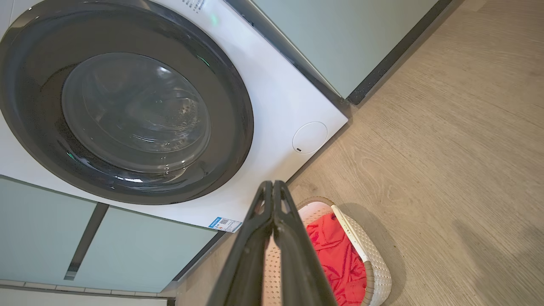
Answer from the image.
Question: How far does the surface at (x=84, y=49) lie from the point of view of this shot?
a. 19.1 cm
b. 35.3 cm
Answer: b

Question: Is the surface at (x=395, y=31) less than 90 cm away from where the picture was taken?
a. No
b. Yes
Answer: b

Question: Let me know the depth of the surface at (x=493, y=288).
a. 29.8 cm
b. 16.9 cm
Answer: a

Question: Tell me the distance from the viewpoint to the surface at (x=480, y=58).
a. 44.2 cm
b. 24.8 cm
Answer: a

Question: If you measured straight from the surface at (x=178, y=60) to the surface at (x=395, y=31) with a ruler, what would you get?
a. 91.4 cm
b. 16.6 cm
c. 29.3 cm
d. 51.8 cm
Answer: d

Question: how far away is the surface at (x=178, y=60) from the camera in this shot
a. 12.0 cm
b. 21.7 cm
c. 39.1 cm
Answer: c

